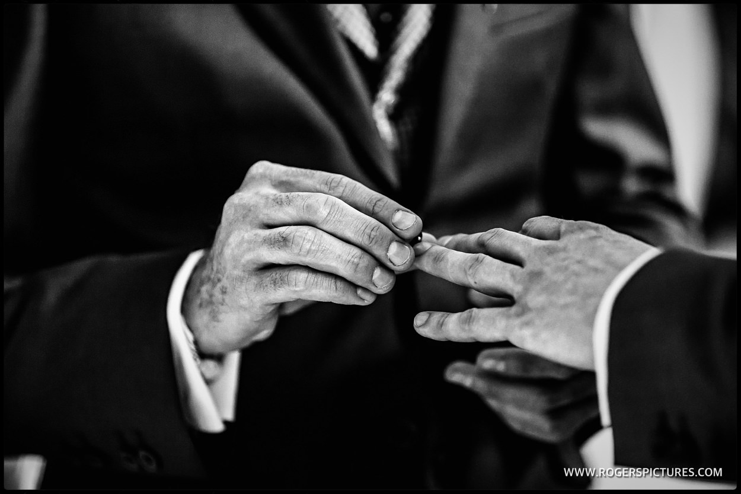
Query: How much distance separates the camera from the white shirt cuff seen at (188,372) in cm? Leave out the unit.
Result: 50.4
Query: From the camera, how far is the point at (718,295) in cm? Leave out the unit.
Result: 37.8
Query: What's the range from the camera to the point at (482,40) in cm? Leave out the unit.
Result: 60.5
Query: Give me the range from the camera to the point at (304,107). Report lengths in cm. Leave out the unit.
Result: 56.1
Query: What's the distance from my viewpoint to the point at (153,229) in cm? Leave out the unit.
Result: 57.7
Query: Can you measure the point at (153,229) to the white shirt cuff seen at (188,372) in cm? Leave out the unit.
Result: 12.8
